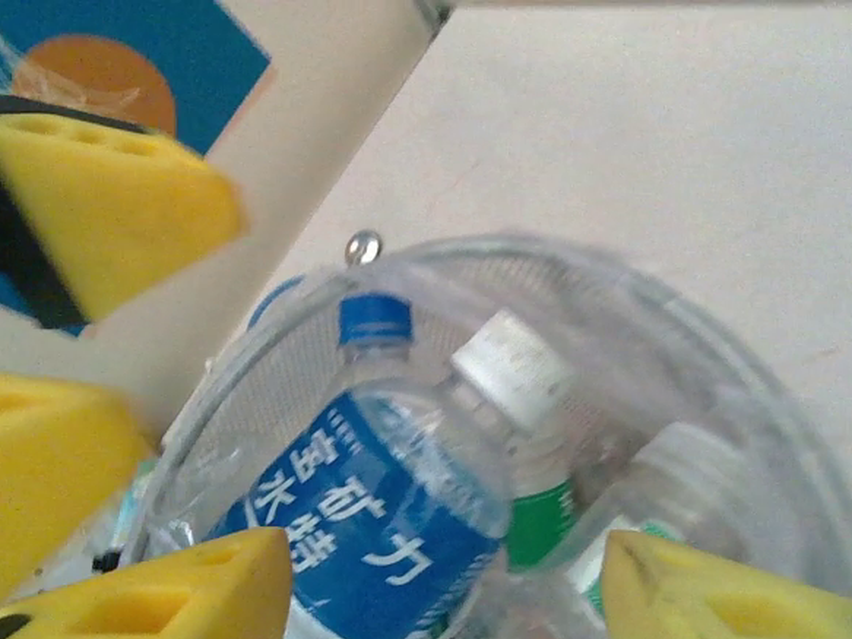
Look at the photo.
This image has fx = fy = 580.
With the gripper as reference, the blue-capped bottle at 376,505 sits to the left.
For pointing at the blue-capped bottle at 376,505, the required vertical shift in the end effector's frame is down.
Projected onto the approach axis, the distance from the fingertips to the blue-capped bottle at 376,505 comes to 0.038 meters.
